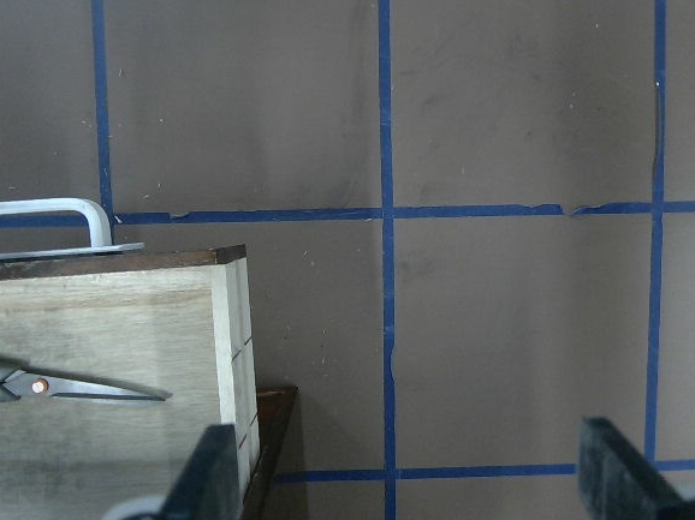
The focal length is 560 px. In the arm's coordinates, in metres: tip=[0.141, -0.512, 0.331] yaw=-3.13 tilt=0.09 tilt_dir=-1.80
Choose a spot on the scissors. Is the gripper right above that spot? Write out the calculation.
Scissors: pixel (3, 381)
Where the gripper would land: (372, 292)
Offset right in the image ≈ -0.238 m
Offset up in the image ≈ -0.033 m
Image right, in the arm's axes = (cos(yaw), sin(yaw)) = (cos(-3.13), sin(-3.13)) = (-1.000, -0.012)
Image up, in the arm's axes = (-sin(yaw), cos(yaw)) = (0.012, -1.000)
Move = offset right × image right + offset up × image up = -0.238 × (-1.000, -0.012) + (-0.033) × (0.012, -1.000) = (0.238, 0.036) m
Target = tip + move = (0.141, -0.512) + (0.238, 0.036) = (0.379, -0.476) m
Distance to move = √(0.238² + 0.036²) = 0.241 m
Lined up (within 0.02 m)? 0.241 ≥ 0.02, so no
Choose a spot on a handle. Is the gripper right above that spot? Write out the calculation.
Handle: pixel (99, 226)
Where the gripper would land: (372, 292)
Offset right in the image ≈ -0.162 m
Offset up in the image ≈ 0.064 m
Image right, in the arm's axes = (cos(yaw), sin(yaw)) = (cos(-3.13), sin(-3.13)) = (-1.000, -0.012)
Image up, in the arm's axes = (-sin(yaw), cos(yaw)) = (0.012, -1.000)
Move = offset right × image right + offset up × image up = -0.162 × (-1.000, -0.012) + 0.064 × (0.012, -1.000) = (0.163, -0.062) m
Target = tip + move = (0.141, -0.512) + (0.163, -0.062) = (0.304, -0.574) m
Distance to move = √(0.163² + (-0.062)²) = 0.174 m
Lined up (within 0.02 m)? 0.174 ≥ 0.02, so no
